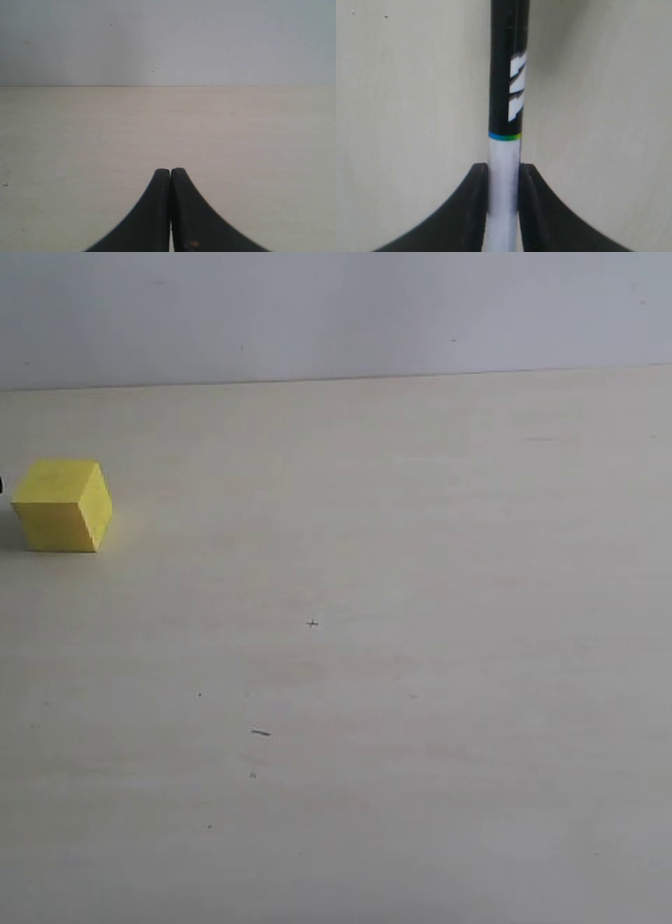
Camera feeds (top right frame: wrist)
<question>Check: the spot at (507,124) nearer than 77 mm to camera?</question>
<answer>No</answer>
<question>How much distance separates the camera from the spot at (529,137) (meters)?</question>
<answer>0.179 m</answer>
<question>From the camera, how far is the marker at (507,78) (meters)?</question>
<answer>0.095 m</answer>
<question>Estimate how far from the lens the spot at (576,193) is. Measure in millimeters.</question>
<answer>182 mm</answer>
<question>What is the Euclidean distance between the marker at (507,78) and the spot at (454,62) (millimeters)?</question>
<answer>93 mm</answer>
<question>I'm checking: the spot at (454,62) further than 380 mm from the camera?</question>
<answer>No</answer>
